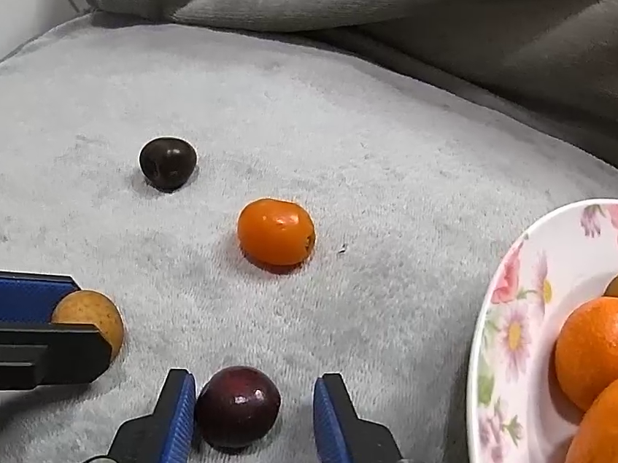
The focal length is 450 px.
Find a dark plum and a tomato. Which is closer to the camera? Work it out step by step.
Dark plum: pixel (238, 405), depth ~ 11.5 cm
Tomato: pixel (275, 230), depth ~ 15.4 cm
Comparison: 11.5 < 15.4
Answer: dark plum
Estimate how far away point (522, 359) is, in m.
0.111
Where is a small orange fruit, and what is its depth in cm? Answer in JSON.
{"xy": [608, 339], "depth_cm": 9.6}
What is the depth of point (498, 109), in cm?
22.8
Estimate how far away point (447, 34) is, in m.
0.220
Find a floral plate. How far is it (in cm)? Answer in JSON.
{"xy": [567, 257], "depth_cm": 12.8}
